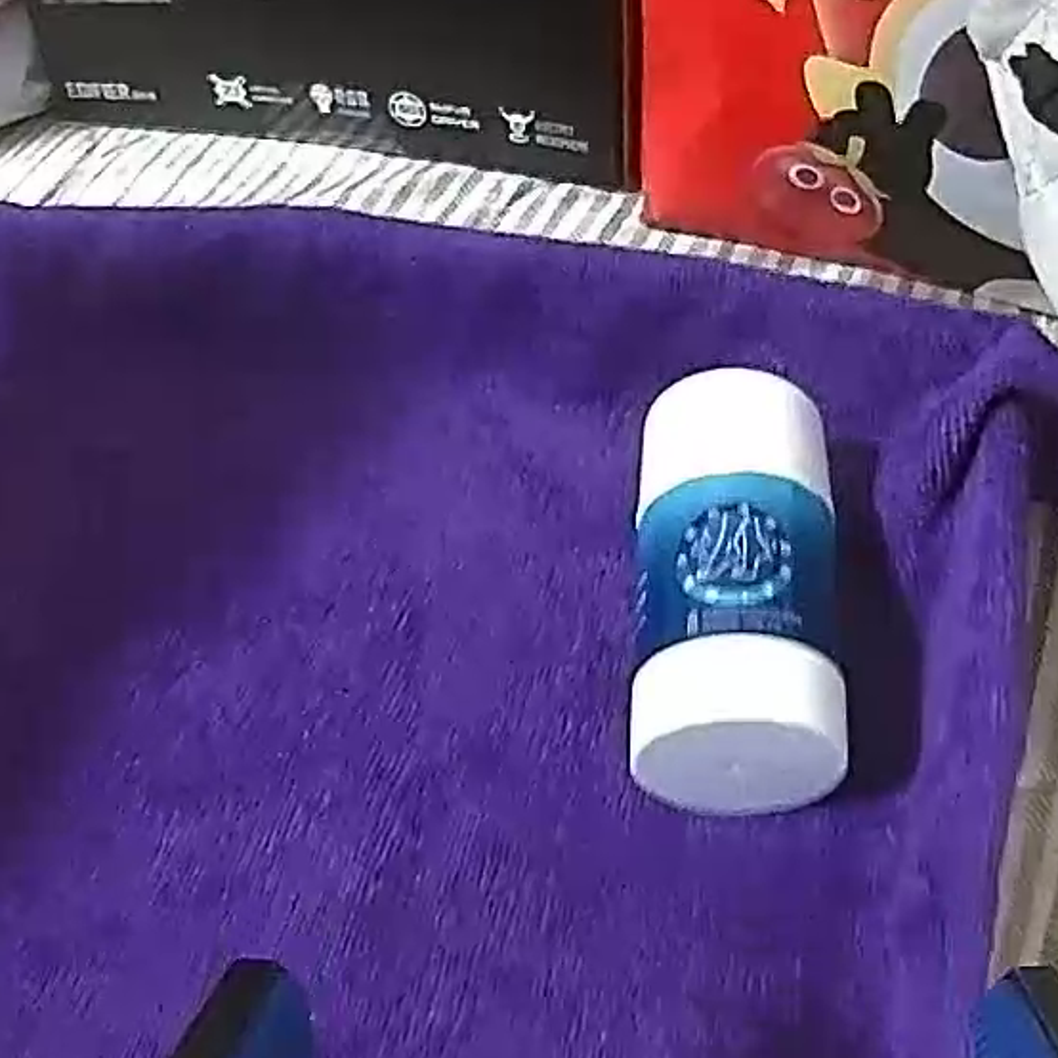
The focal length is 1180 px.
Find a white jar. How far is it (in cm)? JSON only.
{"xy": [732, 648], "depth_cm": 18.4}
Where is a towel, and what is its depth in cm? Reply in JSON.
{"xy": [233, 631], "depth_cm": 22.8}
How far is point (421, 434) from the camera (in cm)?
25.3
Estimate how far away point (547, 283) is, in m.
0.24
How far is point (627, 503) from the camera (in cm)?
24.2
